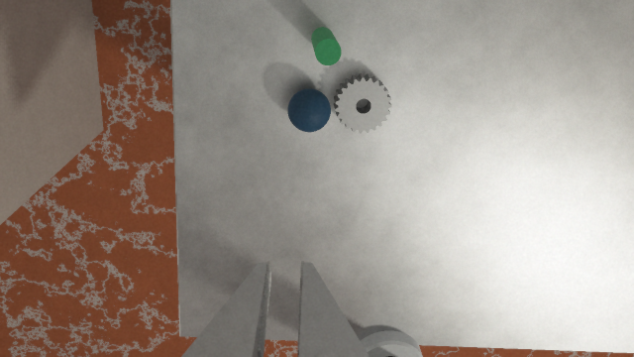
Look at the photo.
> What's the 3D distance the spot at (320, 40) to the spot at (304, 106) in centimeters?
6.8 centimetres
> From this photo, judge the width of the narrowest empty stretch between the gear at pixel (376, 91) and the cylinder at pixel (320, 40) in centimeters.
3.2 centimetres
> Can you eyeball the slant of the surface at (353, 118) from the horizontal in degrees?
0°
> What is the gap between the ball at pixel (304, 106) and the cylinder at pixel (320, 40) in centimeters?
3.3 centimetres
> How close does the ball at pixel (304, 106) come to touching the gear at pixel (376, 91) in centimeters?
0.4 centimetres
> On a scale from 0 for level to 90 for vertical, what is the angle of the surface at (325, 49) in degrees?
0°
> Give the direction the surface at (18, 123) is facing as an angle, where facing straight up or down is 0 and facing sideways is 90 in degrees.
90°
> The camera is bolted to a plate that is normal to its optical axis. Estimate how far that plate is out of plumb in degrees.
65°
